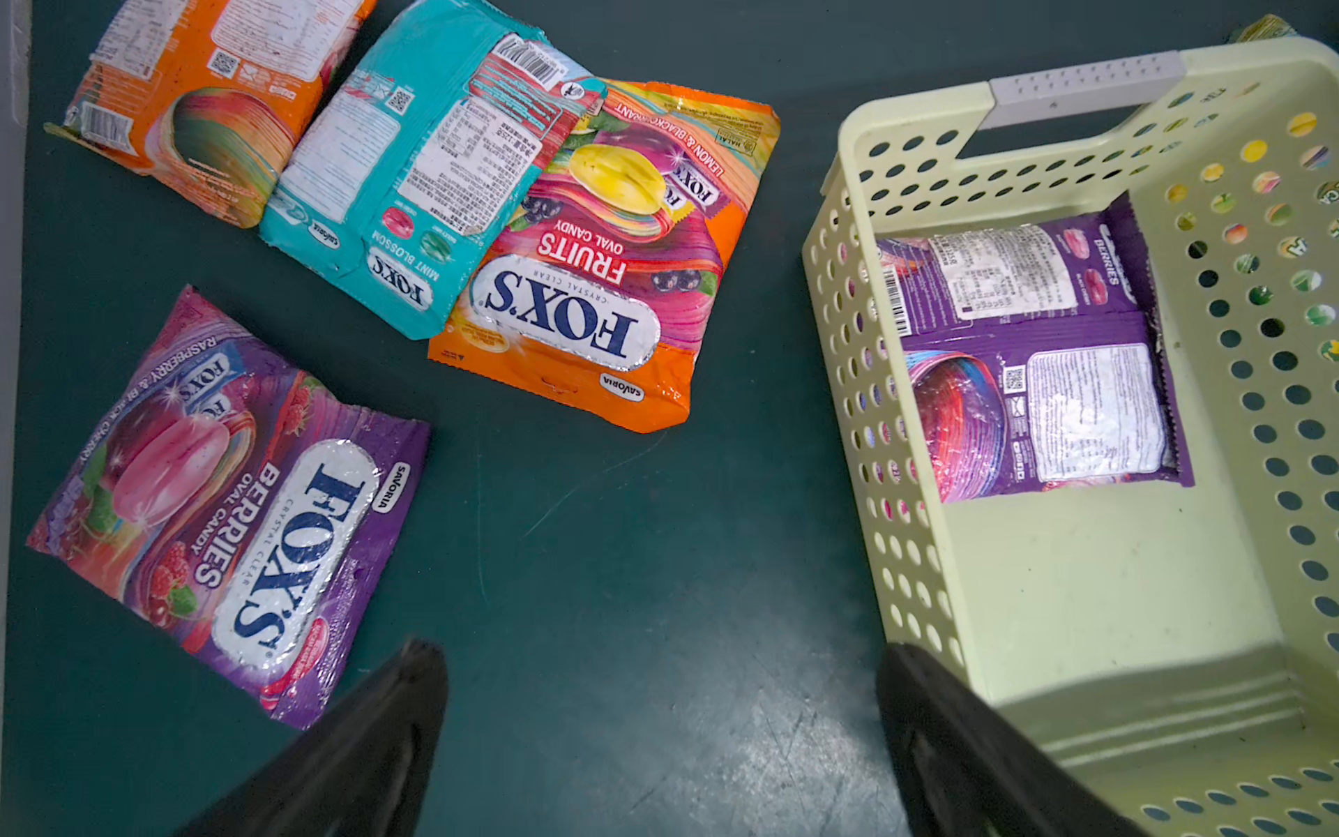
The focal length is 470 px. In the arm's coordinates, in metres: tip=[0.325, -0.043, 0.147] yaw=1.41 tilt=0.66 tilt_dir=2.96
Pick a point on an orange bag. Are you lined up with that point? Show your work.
Orange bag: pixel (583, 306)
Spot straight below the gripper: (658, 570)
Error right in the picture ≈ -0.036 m
Error up in the picture ≈ 0.119 m
Picture right, in the arm's axes = (cos(yaw), sin(yaw)) = (cos(1.41), sin(1.41)) = (0.160, 0.987)
Picture up, in the arm's axes = (-sin(yaw), cos(yaw)) = (-0.987, 0.160)
Move = error right * picture right + error up * picture up = -0.036 * (0.160, 0.987) + 0.119 * (-0.987, 0.160) = (-0.123, -0.016) m
Goal = tip + move = (0.325, -0.043) + (-0.123, -0.016) = (0.202, -0.059) m
Distance to move = sqrt((-0.123)^2 + (-0.016)^2) = 0.124 m
Lined up (within 0.02 m)? 0.124 >= 0.02, so no
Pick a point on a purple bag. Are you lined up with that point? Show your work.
Purple bag: pixel (230, 507)
Spot straight below the gripper: (658, 570)
Error right in the picture ≈ -0.187 m
Error up in the picture ≈ 0.028 m
Picture right, in the arm's axes = (cos(yaw), sin(yaw)) = (cos(1.41), sin(1.41)) = (0.160, 0.987)
Picture up, in the arm's axes = (-sin(yaw), cos(yaw)) = (-0.987, 0.160)
Move = error right * picture right + error up * picture up = -0.187 * (0.160, 0.987) + 0.028 * (-0.987, 0.160) = (-0.058, -0.180) m
Goal = tip + move = (0.325, -0.043) + (-0.058, -0.180) = (0.267, -0.223) m
Distance to move = sqrt((-0.058)^2 + (-0.180)^2) = 0.189 m
Lined up (within 0.02 m)? 0.189 >= 0.02, so no
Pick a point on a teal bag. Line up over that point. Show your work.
Teal bag: pixel (434, 137)
Spot straight below the gripper: (658, 570)
Error right in the picture ≈ -0.112 m
Error up in the picture ≈ 0.198 m
Picture right, in the arm's axes = (cos(yaw), sin(yaw)) = (cos(1.41), sin(1.41)) = (0.160, 0.987)
Picture up, in the arm's axes = (-sin(yaw), cos(yaw)) = (-0.987, 0.160)
Move = error right * picture right + error up * picture up = -0.112 * (0.160, 0.987) + 0.198 * (-0.987, 0.160) = (-0.213, -0.079) m
Goal = tip + move = (0.325, -0.043) + (-0.213, -0.079) = (0.112, -0.122) m
Distance to move = sqrt((-0.213)^2 + (-0.079)^2) = 0.227 m
Lined up before moving (within 0.02 m)? 0.227 >= 0.02, so no
